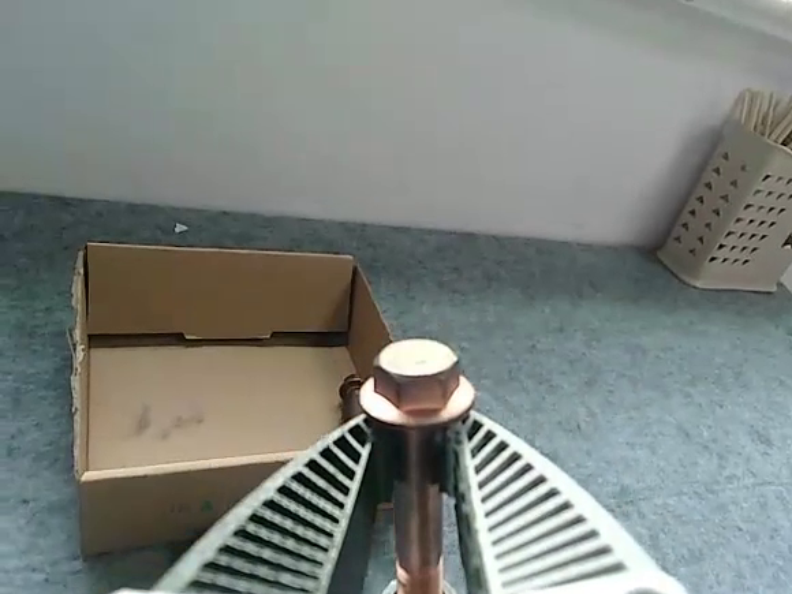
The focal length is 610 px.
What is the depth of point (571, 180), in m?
0.594
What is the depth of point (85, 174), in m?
0.438
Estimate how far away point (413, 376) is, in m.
0.107
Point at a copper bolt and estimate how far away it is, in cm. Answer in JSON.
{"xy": [419, 525], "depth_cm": 11.9}
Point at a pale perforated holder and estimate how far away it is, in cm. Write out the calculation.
Position in the image: (758, 191)
Edge pixels: (718, 287), (791, 153)
Apparent size = sqrt((791 - 718)^2 + (287 - 153)^2) = 153 px
Physical size ≈ 14.9 cm
Distance = focal length * physical size / apparent size = 610 * 14.9 / 153 = 59.4 cm
